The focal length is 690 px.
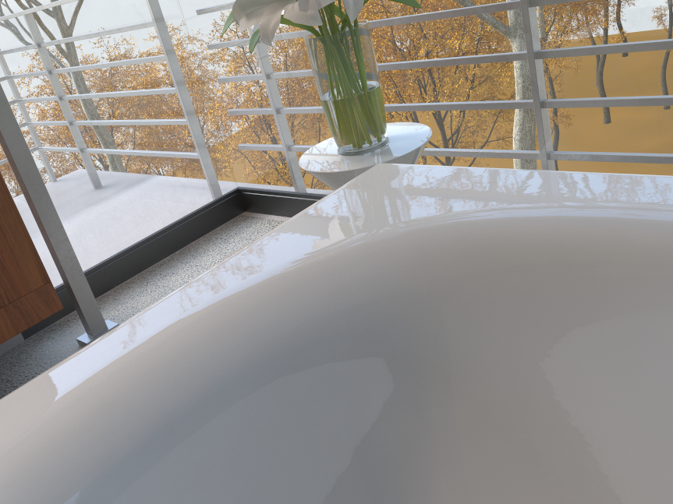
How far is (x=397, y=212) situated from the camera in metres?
1.10

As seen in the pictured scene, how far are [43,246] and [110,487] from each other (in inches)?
262

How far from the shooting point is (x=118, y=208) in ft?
24.2

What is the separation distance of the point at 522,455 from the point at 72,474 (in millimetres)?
583

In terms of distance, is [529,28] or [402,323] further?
[529,28]

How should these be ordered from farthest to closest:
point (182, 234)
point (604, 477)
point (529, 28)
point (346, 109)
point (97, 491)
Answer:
point (529, 28) > point (182, 234) > point (346, 109) > point (604, 477) > point (97, 491)

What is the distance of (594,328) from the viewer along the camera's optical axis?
91 cm

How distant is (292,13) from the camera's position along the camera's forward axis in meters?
1.26

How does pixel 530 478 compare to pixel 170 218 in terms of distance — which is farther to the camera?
pixel 170 218

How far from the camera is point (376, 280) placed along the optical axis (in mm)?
992

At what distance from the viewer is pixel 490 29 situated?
33.4 m

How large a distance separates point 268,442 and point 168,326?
20 centimetres

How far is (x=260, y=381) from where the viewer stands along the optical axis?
912 millimetres

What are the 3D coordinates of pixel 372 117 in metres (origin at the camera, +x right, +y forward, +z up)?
(0.08, 1.47, 0.29)

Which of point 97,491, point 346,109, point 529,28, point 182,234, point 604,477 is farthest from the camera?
point 529,28

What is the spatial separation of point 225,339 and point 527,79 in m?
13.7

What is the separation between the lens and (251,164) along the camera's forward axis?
175 feet

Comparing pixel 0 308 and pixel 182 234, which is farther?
pixel 182 234

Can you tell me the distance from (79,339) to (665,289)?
170cm

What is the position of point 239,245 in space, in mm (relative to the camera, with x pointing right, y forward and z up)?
(-348, 2488, 23)

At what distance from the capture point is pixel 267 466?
0.91 m

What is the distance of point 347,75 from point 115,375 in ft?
2.68

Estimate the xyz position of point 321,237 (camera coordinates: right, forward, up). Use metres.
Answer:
(-0.02, 1.08, 0.02)
